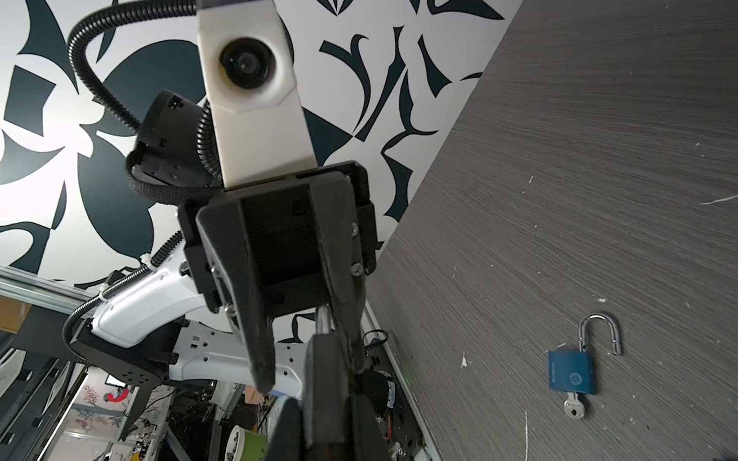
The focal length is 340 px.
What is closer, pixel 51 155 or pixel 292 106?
pixel 292 106

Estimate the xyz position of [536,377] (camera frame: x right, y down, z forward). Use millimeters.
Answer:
(174, 146, 392)

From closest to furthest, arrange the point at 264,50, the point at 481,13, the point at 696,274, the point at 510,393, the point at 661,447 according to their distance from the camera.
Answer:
the point at 264,50, the point at 661,447, the point at 696,274, the point at 510,393, the point at 481,13

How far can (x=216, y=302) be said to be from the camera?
183 mm

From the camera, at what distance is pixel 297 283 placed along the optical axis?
174 millimetres

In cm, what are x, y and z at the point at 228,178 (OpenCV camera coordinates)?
(-6.7, -2.3, 15.1)

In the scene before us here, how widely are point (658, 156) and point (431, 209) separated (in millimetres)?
334

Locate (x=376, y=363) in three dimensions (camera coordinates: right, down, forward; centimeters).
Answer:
(0.8, 22.1, 61.6)

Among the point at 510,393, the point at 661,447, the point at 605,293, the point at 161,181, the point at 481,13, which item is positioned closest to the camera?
the point at 161,181

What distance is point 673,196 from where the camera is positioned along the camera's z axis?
0.349m

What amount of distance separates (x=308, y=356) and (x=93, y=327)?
389 millimetres

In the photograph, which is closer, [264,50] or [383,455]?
[383,455]

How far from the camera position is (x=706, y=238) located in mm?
319

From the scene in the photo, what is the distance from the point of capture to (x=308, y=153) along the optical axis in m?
0.157

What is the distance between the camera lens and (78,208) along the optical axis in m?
0.592

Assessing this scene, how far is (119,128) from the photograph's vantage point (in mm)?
565

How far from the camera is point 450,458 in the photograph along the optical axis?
439 mm

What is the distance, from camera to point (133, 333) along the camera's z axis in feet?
1.175

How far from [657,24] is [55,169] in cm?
91.7

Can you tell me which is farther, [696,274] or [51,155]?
[51,155]

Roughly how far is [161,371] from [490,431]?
400 millimetres

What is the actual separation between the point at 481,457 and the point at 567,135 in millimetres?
380

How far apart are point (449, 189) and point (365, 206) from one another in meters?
0.478
